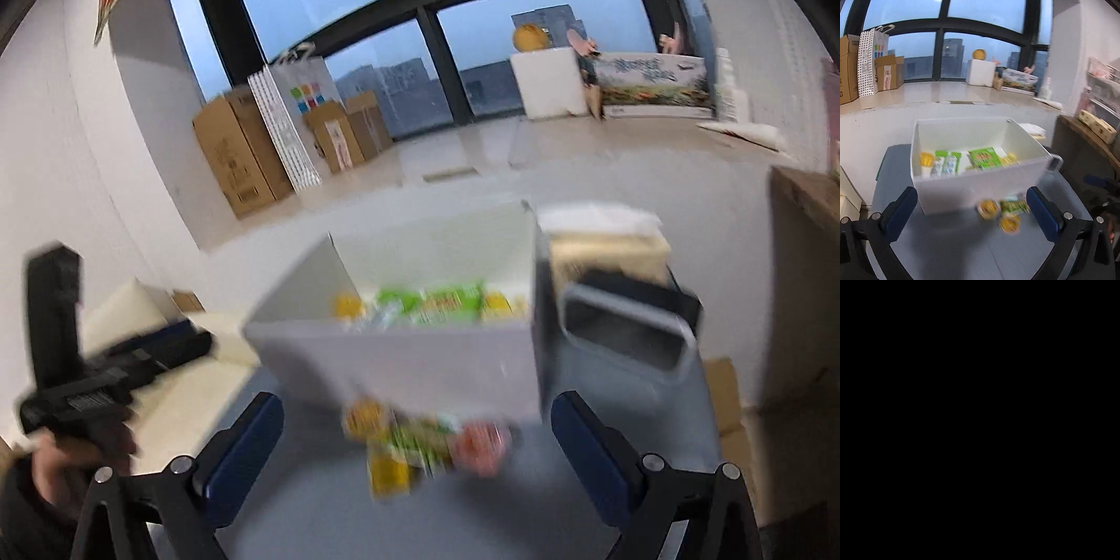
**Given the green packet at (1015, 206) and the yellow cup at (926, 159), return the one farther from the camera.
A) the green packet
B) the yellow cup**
B) the yellow cup

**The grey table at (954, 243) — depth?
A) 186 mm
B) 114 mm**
A) 186 mm

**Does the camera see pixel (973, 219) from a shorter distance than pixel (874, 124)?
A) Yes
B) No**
A) Yes

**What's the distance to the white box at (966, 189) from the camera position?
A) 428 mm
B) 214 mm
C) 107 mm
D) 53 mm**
B) 214 mm

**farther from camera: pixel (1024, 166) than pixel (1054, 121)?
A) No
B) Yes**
A) No

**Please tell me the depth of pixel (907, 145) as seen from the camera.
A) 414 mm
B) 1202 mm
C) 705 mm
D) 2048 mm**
A) 414 mm

